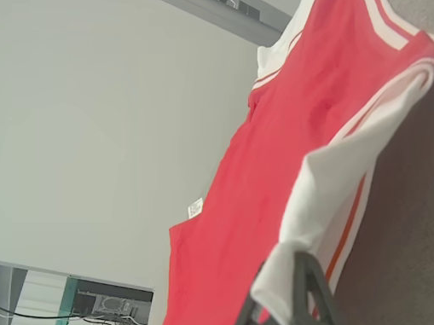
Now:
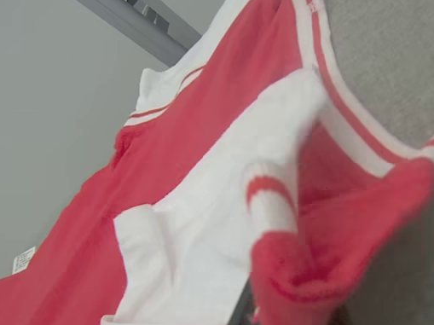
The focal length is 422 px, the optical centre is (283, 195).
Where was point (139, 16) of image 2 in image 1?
[235, 12]
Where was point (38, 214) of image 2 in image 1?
[185, 200]
